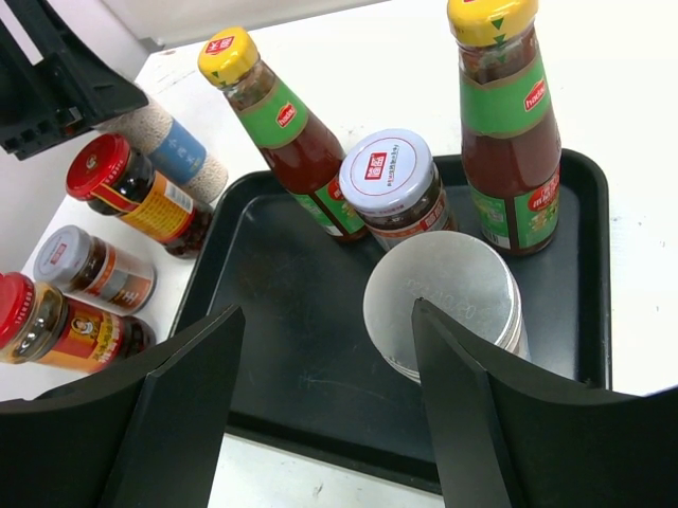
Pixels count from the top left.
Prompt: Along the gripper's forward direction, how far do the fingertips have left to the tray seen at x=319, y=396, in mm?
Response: 42 millimetres.

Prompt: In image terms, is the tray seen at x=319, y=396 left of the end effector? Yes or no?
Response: Yes.

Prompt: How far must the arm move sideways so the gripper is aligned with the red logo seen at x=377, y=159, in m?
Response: 0.029 metres to the right.

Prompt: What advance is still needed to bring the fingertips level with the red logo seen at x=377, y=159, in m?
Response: 0.138 metres.

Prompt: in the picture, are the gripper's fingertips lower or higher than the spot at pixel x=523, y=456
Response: Higher.

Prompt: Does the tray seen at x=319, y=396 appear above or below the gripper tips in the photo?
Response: Below.

